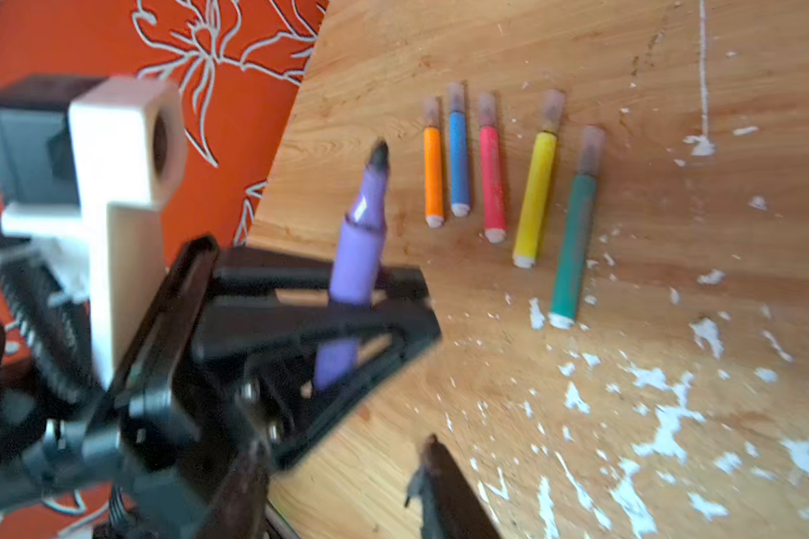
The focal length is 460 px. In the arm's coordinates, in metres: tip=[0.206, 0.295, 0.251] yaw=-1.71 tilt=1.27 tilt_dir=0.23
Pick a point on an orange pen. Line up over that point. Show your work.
Orange pen: at (434, 185)
Spot straight below the gripper: (713, 517)
Error right in the image ~ -0.116 m
Error up in the image ~ 0.248 m
Image right, in the arm's axes = (cos(yaw), sin(yaw)) = (cos(-1.71), sin(-1.71)) = (-0.139, -0.990)
Image up, in the arm's axes = (-sin(yaw), cos(yaw)) = (0.990, -0.139)
Move = error right * image right + error up * image up = -0.116 * (-0.139, -0.990) + 0.248 * (0.990, -0.139) = (0.262, 0.080) m
New position = tip + move = (0.206, 0.295) + (0.262, 0.080) = (0.468, 0.375) m
Length of the move = sqrt(0.262**2 + 0.080**2) = 0.274 m
Lined up already (within 0.02 m)? 0.274 >= 0.02, so no
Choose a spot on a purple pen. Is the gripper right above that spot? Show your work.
Purple pen: at (361, 245)
Spot straight below the gripper: (713, 517)
Error right in the image ~ -0.010 m
Error up in the image ~ 0.061 m
Image right, in the arm's axes = (cos(yaw), sin(yaw)) = (cos(-1.71), sin(-1.71)) = (-0.139, -0.990)
Image up, in the arm's axes = (-sin(yaw), cos(yaw)) = (0.990, -0.139)
Move = error right * image right + error up * image up = -0.010 * (-0.139, -0.990) + 0.061 * (0.990, -0.139) = (0.062, 0.001) m
New position = tip + move = (0.206, 0.295) + (0.062, 0.001) = (0.268, 0.296) m
Length of the move = sqrt(0.062**2 + 0.001**2) = 0.062 m
Lined up (within 0.02 m)? 0.062 >= 0.02, so no
